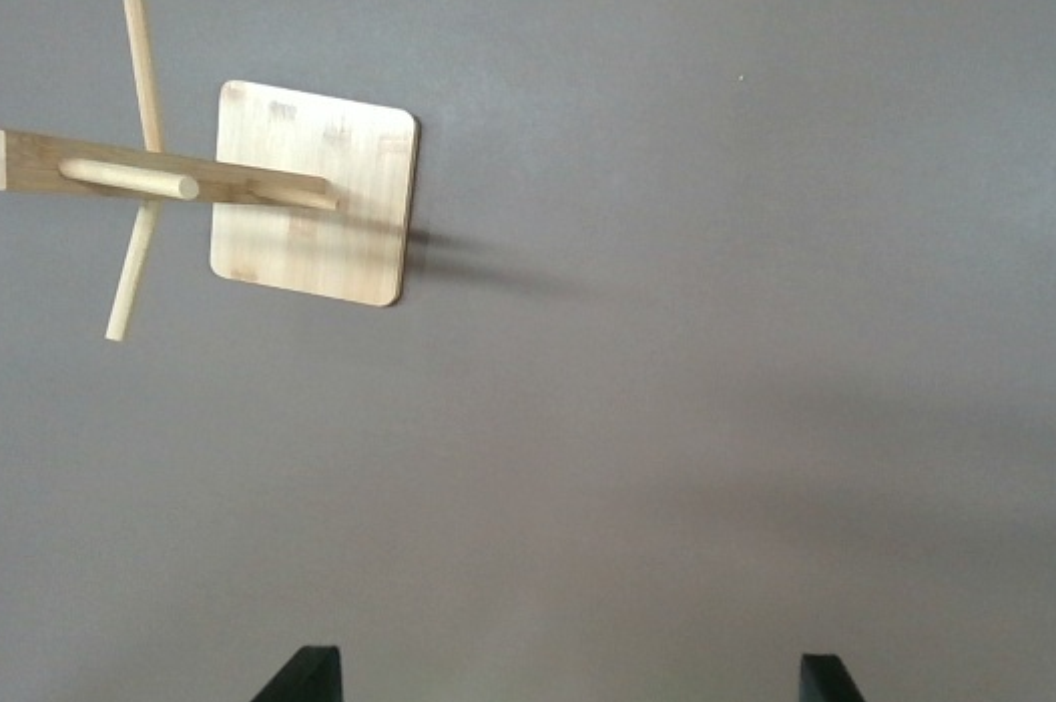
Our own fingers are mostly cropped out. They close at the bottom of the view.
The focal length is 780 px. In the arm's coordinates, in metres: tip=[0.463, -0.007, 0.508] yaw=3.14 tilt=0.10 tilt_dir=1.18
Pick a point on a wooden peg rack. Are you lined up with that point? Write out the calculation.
Wooden peg rack: at (213, 185)
Going straight down, the gripper lands at: (632, 366)
Gap right in the picture ≈ -0.242 m
Gap up in the picture ≈ 0.140 m
Picture right, in the arm's axes = (cos(yaw), sin(yaw)) = (cos(3.14), sin(3.14)) = (-1.000, 0.002)
Picture up, in the arm's axes = (-sin(yaw), cos(yaw)) = (-0.002, -1.000)
Move = gap right × picture right + gap up × picture up = -0.242 × (-1.000, 0.002) + 0.140 × (-0.002, -1.000) = (0.242, -0.140) m
Target = tip + move = (0.463, -0.007) + (0.242, -0.140) = (0.705, -0.147) m
Distance to move = √(0.242² + (-0.140)²) = 0.280 m
Lined up (within 0.02 m)? 0.280 ≥ 0.02, so no
